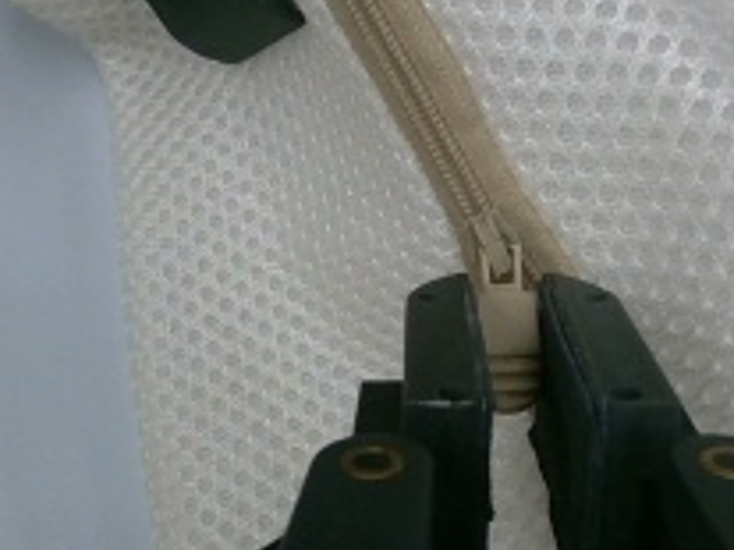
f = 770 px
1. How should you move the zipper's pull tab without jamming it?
Hold the tab firmly and pull it smoothly along the line of the teeth, keeping the loose mesh clear of the slider.
2. Could you estimate how far the tan zipper @ (398, 51) is from the camera in inches?
5.0
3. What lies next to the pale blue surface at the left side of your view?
White mesh fabric with small holes lies next to the pale blue surface.
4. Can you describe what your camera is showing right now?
Dark gripper fingers are around the pull tab of a beige zipper on white mesh fabric, with a pale blue surface at the left.
5. If I'm looking through this camera, how far away is pixel (377, 207) in inches?
5.1
